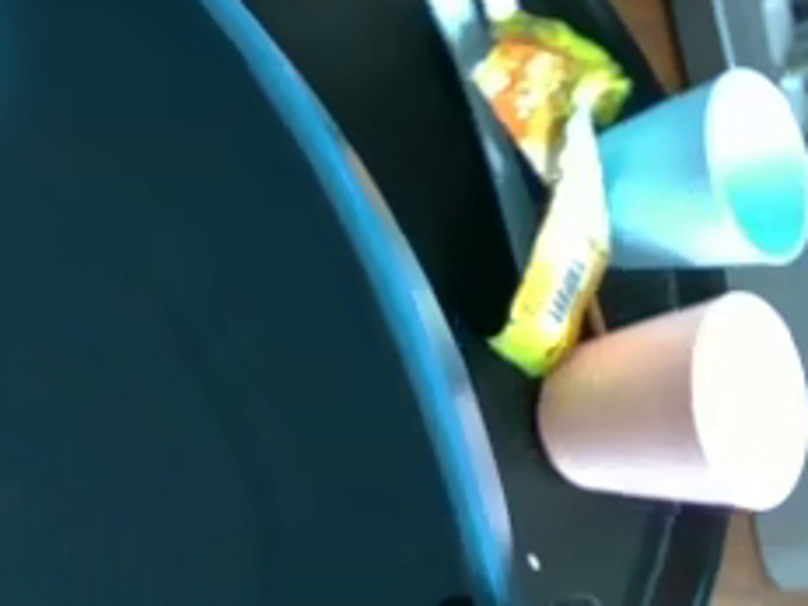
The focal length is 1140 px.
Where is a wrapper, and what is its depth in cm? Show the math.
Pixel: (564, 194)
Opposite edges: (527, 374), (598, 154)
Apparent size = sqrt((598 - 527)^2 + (374 - 154)^2) = 231 px
True size ≈ 8.9 cm
Distance from the camera = focal length * true size / apparent size = 1140 * 8.9 / 231 = 43.9 cm
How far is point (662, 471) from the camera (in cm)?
40.7
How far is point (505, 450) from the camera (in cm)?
43.4
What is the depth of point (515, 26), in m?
0.434
